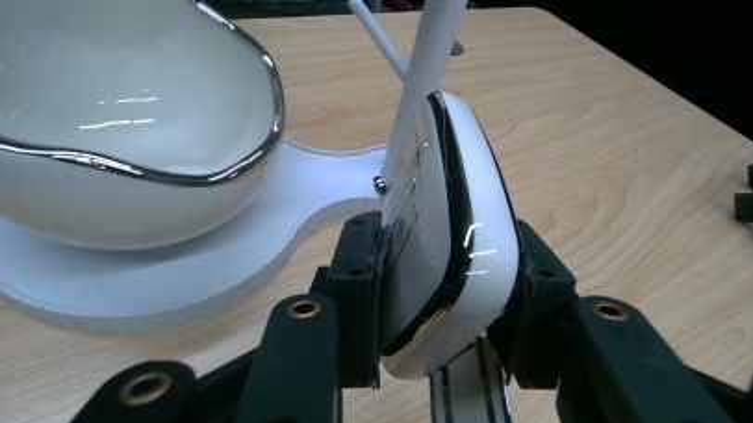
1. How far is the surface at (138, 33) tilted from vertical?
7°
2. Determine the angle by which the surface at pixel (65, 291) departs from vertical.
89°
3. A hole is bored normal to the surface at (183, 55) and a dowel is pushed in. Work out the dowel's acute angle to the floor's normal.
68°
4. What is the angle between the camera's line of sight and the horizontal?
47°
